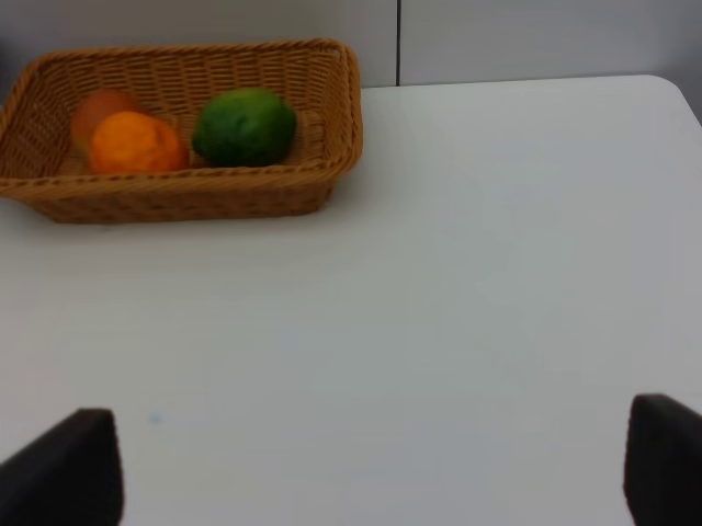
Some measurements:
What's the camera depth reading for the spot at [53, 164]? No need to be exact. Spell it out.

Sixty centimetres

How far into the scene is the spot at [11, 215], counting from the camera? No need to be exact. Spell it out.

Fifty-six centimetres

Say which is more distant from the camera: the spot at [406, 67] or the spot at [77, 288].

The spot at [406, 67]

Tell me the distance between the spot at [11, 215] and the spot at [441, 369]. No need to be exact. Spell it out.

Thirty-eight centimetres

Could you check if the spot at [441, 369] is closer to the camera than 70 centimetres?

Yes

Estimate how far from the lens the spot at [210, 176] is. No need to be exact. Spell it out.

Forty-nine centimetres

